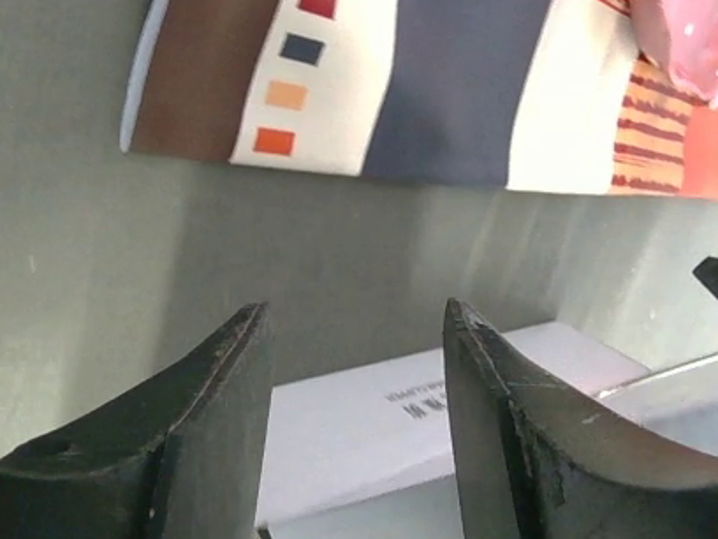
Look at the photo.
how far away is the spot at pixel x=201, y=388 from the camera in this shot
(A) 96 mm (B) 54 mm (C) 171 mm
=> A
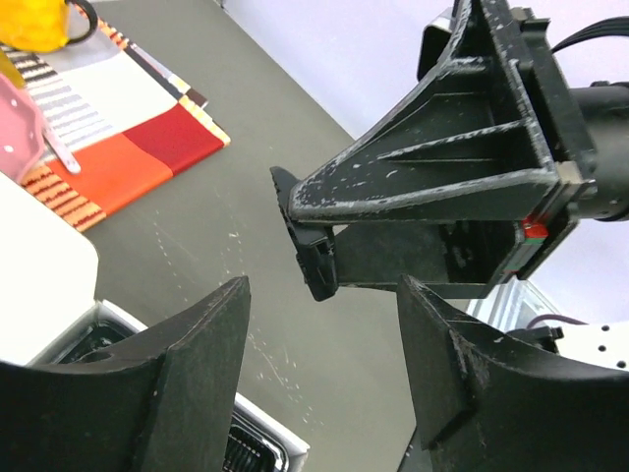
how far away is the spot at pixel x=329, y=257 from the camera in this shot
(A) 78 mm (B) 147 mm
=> B
